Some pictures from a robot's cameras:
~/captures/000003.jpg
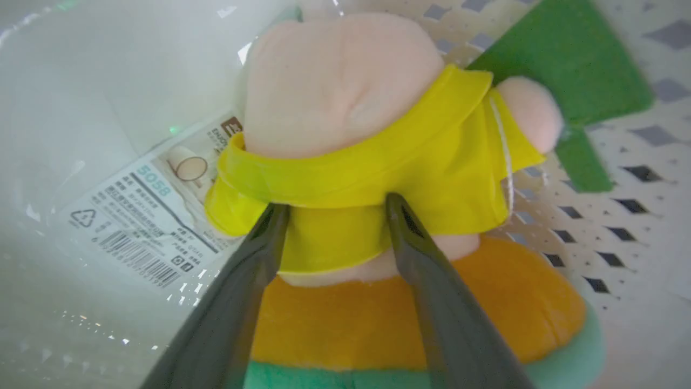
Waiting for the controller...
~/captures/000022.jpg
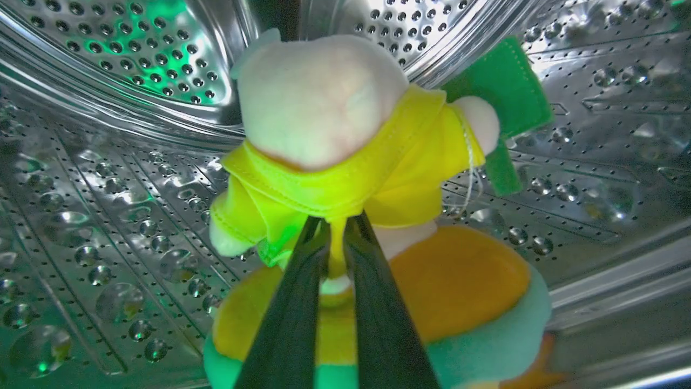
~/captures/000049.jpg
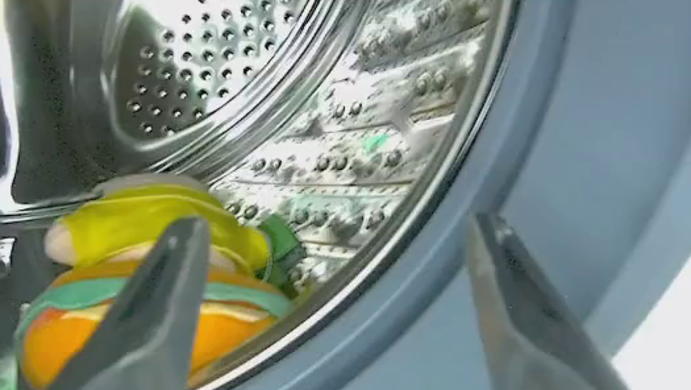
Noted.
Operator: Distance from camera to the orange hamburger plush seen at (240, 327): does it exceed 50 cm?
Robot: no
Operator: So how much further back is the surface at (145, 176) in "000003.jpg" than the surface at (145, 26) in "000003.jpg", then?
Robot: Around 2.3 cm deeper.
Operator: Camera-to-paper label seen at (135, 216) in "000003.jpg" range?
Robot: That's 12.1 cm.
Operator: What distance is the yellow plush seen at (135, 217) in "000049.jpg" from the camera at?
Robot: The yellow plush seen at (135, 217) in "000049.jpg" sits about 33.6 cm away.
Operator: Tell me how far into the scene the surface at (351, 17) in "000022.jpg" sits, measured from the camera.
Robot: I'd estimate 24.0 cm.
